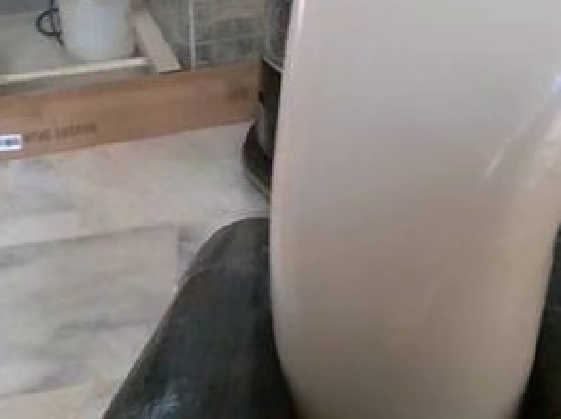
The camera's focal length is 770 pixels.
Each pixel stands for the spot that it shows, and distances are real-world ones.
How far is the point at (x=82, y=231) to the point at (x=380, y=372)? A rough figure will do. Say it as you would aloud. one hundred nineteen centimetres
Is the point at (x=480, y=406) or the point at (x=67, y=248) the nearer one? the point at (x=480, y=406)
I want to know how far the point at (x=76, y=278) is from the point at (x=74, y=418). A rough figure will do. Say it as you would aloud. twenty-five centimetres
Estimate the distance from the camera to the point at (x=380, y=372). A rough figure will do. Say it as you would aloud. six centimetres
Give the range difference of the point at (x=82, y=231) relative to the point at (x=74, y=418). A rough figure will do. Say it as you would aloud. twenty-eight centimetres
